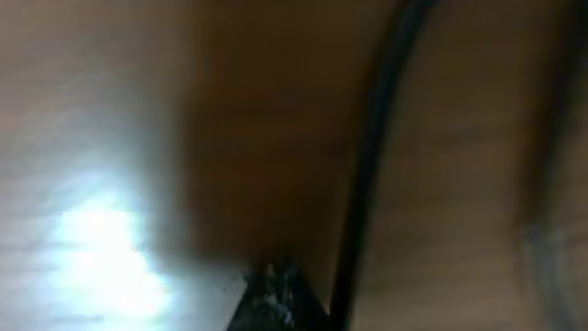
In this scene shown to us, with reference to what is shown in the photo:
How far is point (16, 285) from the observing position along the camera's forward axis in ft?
0.292

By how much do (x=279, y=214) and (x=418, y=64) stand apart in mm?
42

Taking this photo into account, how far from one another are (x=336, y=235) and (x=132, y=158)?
4.8cm

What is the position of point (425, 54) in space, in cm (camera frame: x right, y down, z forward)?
(2.6, -2.2, 8.4)

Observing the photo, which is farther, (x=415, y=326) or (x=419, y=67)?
(x=415, y=326)

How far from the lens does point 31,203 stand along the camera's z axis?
83 mm

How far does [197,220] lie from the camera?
3.53 inches

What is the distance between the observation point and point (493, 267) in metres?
0.105

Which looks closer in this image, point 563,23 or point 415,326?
point 563,23

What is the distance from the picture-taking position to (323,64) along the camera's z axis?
8.2 centimetres

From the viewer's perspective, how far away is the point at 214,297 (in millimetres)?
97

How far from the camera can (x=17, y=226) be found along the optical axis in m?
0.084

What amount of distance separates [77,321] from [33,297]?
0.037 ft

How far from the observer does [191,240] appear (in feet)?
0.299

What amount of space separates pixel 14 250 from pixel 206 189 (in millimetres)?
44

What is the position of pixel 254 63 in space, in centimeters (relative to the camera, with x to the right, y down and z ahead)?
(-0.8, -2.0, 8.0)

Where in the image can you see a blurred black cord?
[370, 168]
